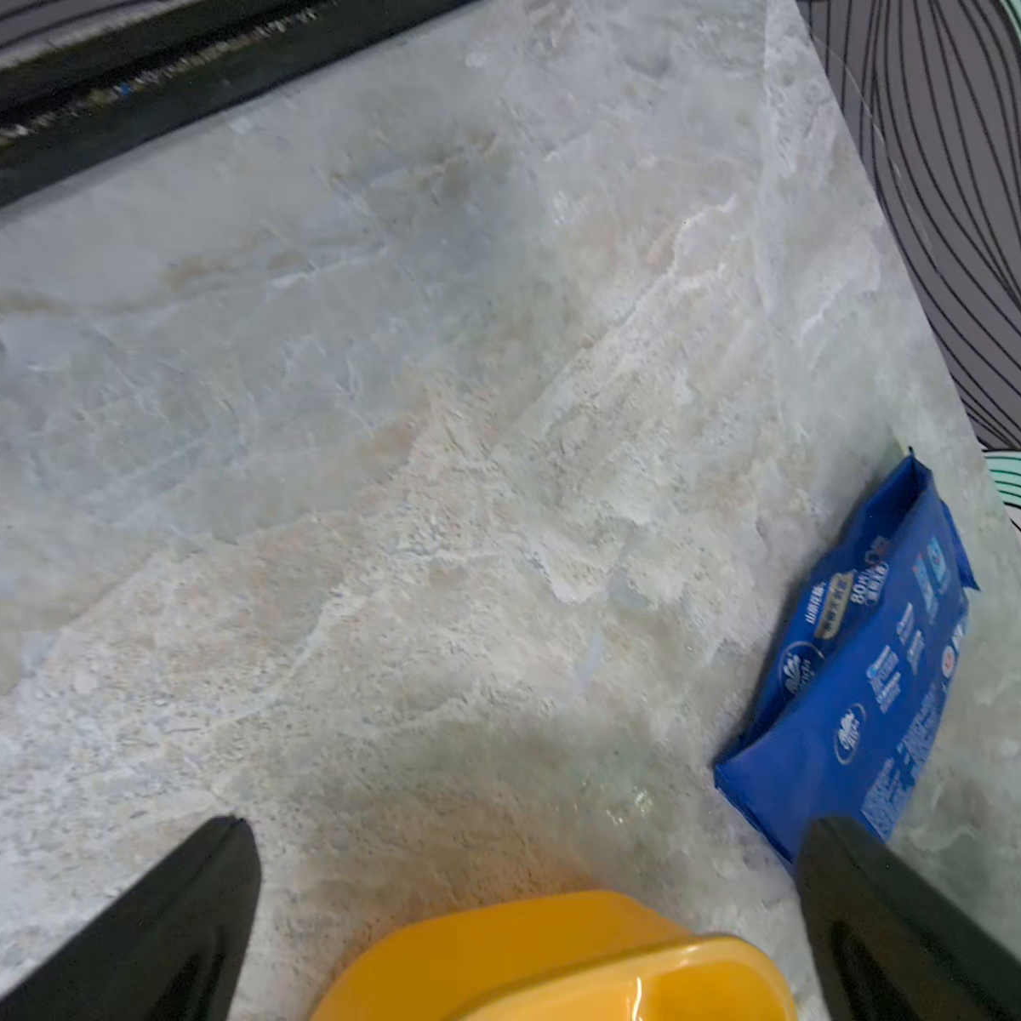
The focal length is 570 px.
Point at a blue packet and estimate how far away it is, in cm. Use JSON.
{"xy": [830, 750], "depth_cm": 26.6}
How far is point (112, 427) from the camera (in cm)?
16.0
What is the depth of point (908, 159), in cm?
38.0
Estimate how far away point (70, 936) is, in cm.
14.9
